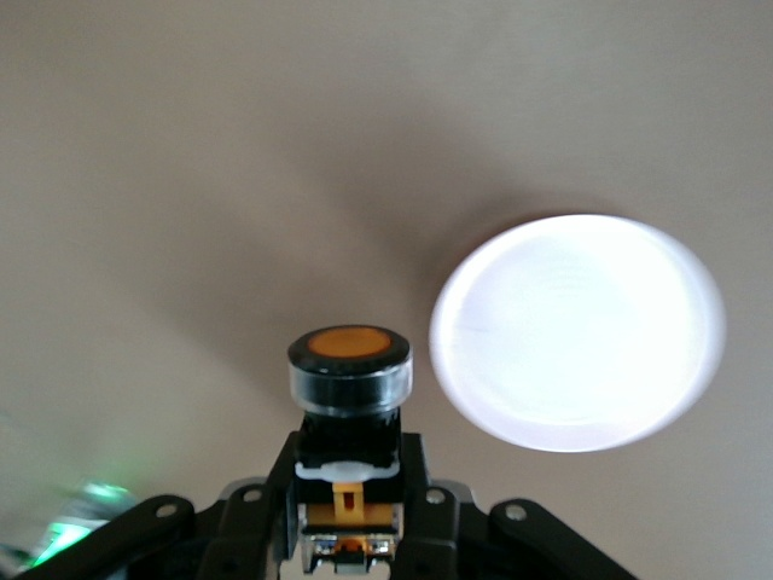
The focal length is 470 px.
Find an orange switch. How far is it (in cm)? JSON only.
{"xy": [348, 405], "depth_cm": 11.9}
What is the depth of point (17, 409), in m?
0.46
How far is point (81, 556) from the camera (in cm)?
9.6
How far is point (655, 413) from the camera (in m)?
0.34
